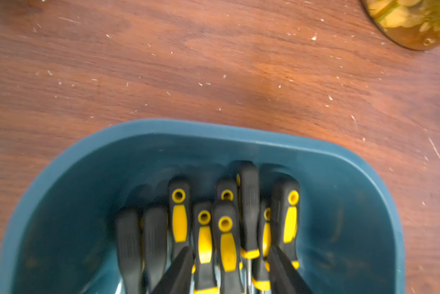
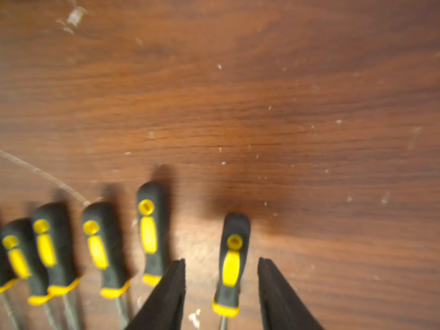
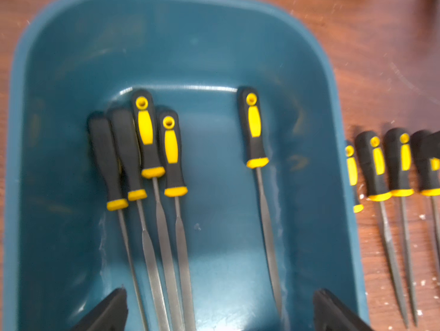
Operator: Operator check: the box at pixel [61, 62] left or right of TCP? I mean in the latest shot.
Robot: left
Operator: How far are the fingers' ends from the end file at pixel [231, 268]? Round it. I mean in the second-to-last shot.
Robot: 1 centimeter
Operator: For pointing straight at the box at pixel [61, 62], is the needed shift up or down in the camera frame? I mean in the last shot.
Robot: up
